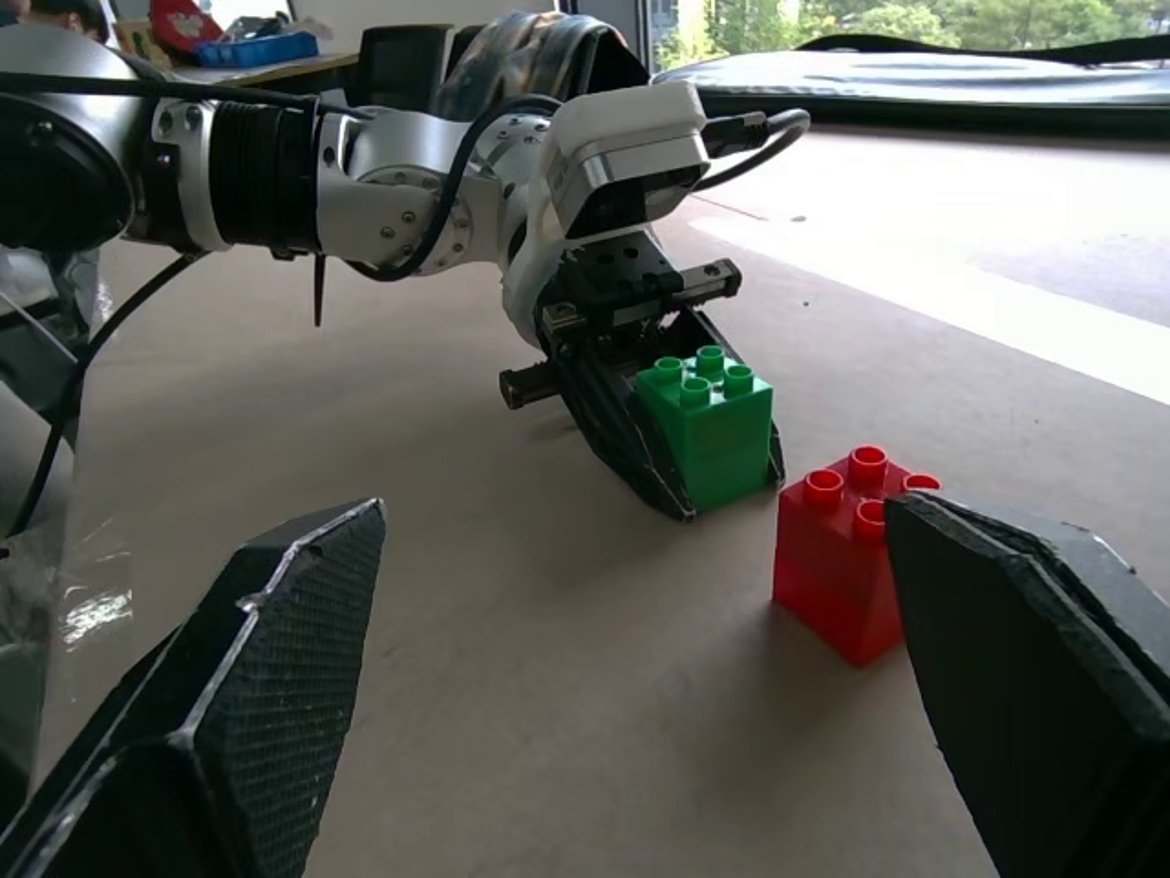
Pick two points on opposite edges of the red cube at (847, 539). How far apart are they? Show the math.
Real span ≈ 5.0 cm
Edge pixels: (823, 639), (871, 447)
Span in pixels = √((871 - 823)² + (639 - 447)²) = 198 px
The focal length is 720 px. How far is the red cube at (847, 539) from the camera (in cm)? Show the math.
Distance = focal length · real span / span in pixels = 720 · 5.0 / 198 = 18.2 cm
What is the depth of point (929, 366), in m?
0.28
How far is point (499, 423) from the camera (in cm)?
28.3
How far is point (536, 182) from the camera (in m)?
0.25
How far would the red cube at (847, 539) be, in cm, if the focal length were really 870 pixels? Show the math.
Distance = focal length · real span / span in pixels = 870 · 5.0 / 198 = 22.0 cm
